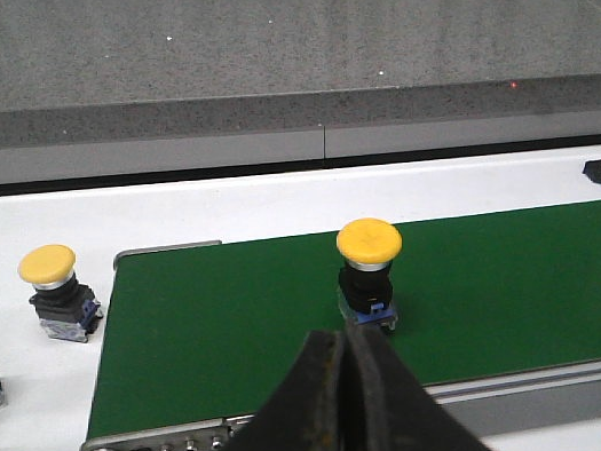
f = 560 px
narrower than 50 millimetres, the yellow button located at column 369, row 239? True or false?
True.
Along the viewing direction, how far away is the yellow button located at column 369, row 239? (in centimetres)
32.8
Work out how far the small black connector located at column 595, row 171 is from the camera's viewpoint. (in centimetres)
60.2
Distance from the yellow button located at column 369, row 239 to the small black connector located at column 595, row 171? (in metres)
0.381
